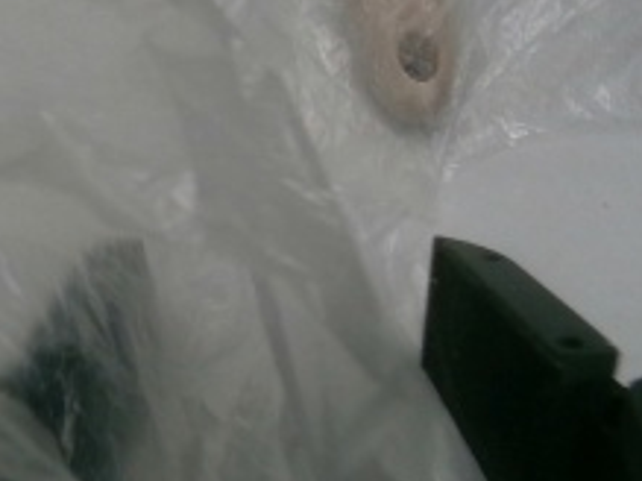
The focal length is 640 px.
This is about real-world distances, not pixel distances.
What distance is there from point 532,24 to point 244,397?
121mm

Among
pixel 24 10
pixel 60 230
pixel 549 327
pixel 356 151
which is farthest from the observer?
pixel 24 10

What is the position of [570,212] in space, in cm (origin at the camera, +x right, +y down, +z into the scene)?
(4.8, -0.5, 13.4)

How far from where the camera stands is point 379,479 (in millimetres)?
77

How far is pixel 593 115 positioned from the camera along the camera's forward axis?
149 millimetres

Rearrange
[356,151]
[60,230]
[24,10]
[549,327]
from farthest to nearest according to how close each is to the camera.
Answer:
[24,10]
[356,151]
[60,230]
[549,327]

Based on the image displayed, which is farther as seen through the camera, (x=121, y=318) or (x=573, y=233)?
(x=573, y=233)

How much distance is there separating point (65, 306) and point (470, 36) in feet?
0.356

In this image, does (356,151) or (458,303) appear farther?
(356,151)

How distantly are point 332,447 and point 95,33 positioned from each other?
98mm

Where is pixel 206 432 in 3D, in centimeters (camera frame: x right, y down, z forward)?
(-1.4, 2.4, 7.7)

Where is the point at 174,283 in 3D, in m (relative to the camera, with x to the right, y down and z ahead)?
(-0.021, 0.006, 0.088)

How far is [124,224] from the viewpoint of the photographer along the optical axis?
0.092 meters

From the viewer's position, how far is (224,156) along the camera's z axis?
103mm

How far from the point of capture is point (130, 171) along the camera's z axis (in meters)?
0.099

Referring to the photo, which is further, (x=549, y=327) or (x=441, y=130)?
(x=441, y=130)

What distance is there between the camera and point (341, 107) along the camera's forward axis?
120mm

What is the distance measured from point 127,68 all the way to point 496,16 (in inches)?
3.49

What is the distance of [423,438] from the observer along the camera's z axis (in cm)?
8.1

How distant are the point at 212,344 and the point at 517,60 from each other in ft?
0.351

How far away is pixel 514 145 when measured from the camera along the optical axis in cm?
14.2

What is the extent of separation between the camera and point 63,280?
0.283 feet

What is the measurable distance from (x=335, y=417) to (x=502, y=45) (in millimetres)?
108
